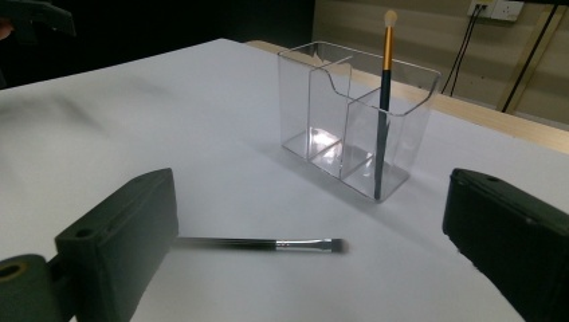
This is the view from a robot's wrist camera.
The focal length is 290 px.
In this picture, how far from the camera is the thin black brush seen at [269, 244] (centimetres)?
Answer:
Approximately 21.3 centimetres.
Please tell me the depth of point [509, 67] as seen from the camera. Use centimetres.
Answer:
Approximately 118.5 centimetres.
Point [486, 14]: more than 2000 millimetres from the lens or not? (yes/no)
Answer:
No.
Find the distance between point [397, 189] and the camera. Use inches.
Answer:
Approximately 10.3 inches.
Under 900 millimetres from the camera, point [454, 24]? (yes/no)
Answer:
No.
